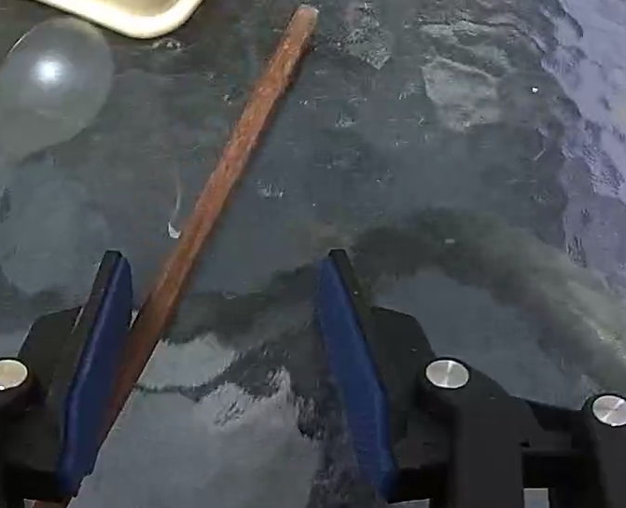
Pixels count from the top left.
The surface at (3, 48) has a depth from the camera of sixteen centimetres.
The estimated depth of the surface at (202, 111) from the camera is fifteen centimetres.
The surface at (522, 226) lies at a distance from the surface at (591, 201) of about three centimetres.
When the surface at (591, 201) and the surface at (156, 311) are compared by camera distance, the farther is the surface at (591, 201).
Going straight from the surface at (202, 111) to the surface at (3, 48) covers seven centimetres.
Looking at the surface at (409, 362) and the surface at (522, 226), the camera sits closer to the surface at (409, 362).
Measured from the camera, the surface at (551, 231) is fifteen centimetres away.
